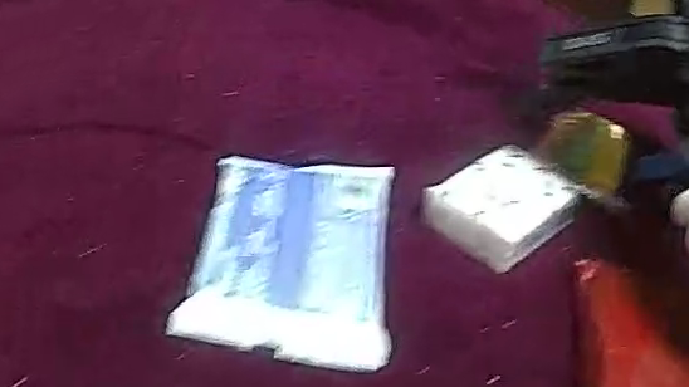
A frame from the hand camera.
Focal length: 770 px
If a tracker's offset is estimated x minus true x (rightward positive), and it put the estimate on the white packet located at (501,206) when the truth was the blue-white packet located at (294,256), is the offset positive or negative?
positive
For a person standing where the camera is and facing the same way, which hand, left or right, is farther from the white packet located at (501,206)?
left
